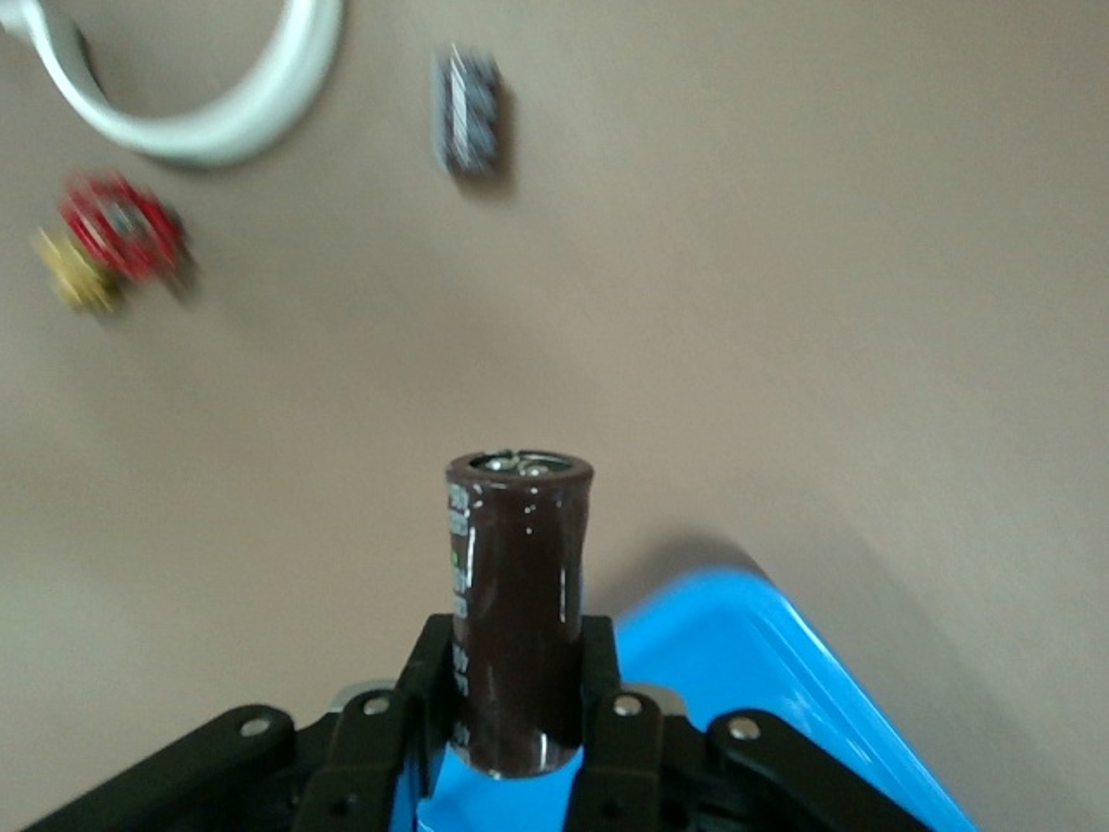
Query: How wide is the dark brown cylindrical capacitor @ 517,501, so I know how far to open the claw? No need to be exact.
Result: 1 in
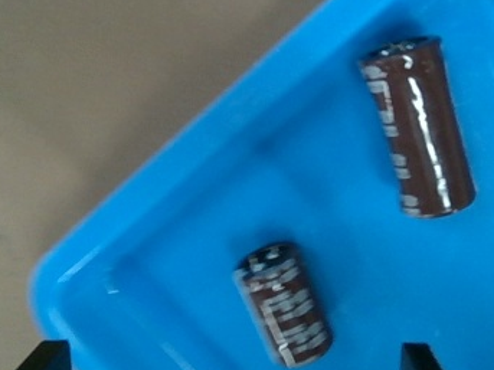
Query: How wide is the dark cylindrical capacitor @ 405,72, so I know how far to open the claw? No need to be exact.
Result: 1 in
